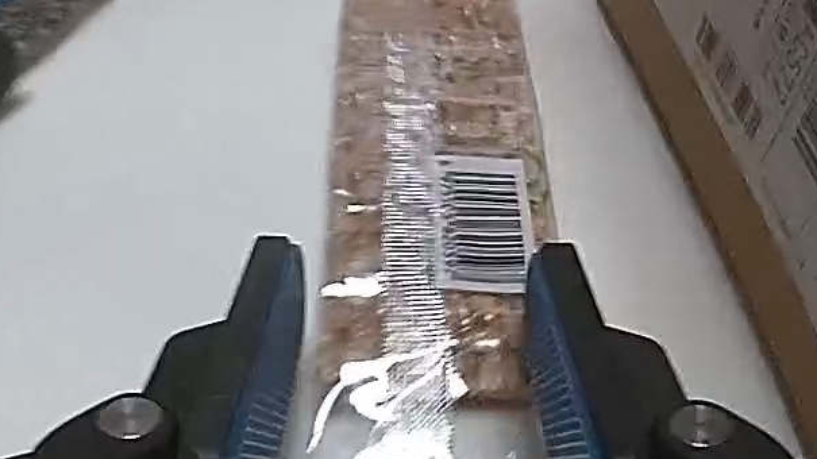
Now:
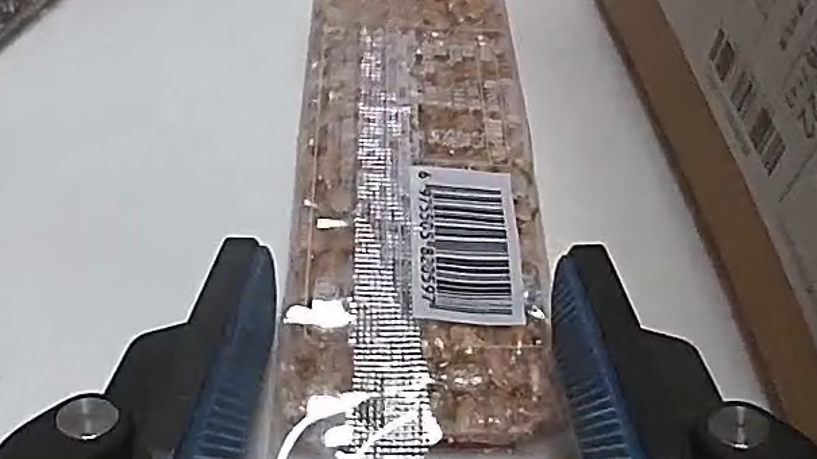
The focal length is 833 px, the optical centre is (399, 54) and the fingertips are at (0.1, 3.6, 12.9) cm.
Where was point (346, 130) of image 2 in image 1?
[373, 126]
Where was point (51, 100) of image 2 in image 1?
[96, 103]
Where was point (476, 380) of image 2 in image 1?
[494, 342]
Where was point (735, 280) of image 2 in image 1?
[725, 237]
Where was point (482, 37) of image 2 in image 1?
[496, 38]
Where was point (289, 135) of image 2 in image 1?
[321, 133]
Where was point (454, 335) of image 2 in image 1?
[474, 303]
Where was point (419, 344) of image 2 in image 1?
[443, 312]
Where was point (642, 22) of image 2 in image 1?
[637, 14]
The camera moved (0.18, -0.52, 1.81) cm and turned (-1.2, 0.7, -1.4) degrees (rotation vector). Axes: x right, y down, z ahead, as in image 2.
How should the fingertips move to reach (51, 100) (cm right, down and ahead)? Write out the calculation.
Same point in image 1: (96, 103)
Lens distortion: too large to triangulate
Depth by eye ≈ 16.5 cm
Right of the camera ≈ -7.4 cm
Down from the camera ≈ 1.0 cm
From the fingertips = (right, down, depth) − fingertips = (-7.4, 1.0, 16.5) − (0.1, 3.6, 12.9) = (-7.5, -2.6, 3.6) cm
Between the fingers? no
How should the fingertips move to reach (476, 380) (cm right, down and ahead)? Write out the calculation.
Same point in image 1: (494, 342)
Lens distortion: too large to triangulate
Depth by eye ≈ 12.1 cm
Right of the camera ≈ 1.2 cm
Down from the camera ≈ 5.0 cm
From the fingertips = (right, down, depth) − fingertips = (1.2, 5.0, 12.1) − (0.1, 3.6, 12.9) = (1.1, 1.4, -0.8) cm
Between the fingers? maybe
